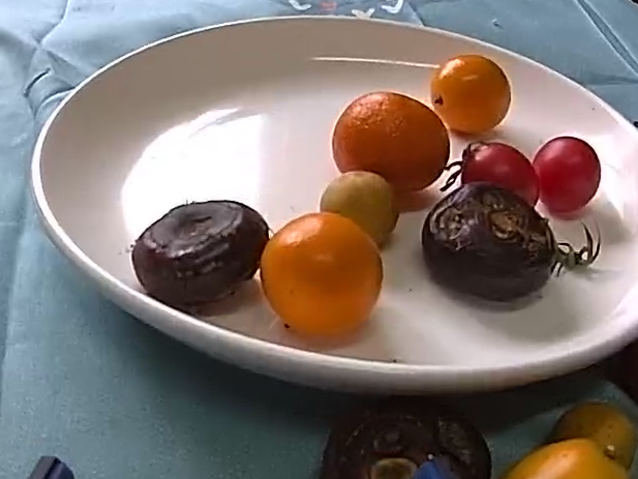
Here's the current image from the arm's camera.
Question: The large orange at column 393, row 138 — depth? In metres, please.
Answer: Roughly 0.218 metres.

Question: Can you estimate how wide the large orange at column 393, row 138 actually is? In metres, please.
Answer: Roughly 0.043 metres.

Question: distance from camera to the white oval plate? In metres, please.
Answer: Roughly 0.294 metres.

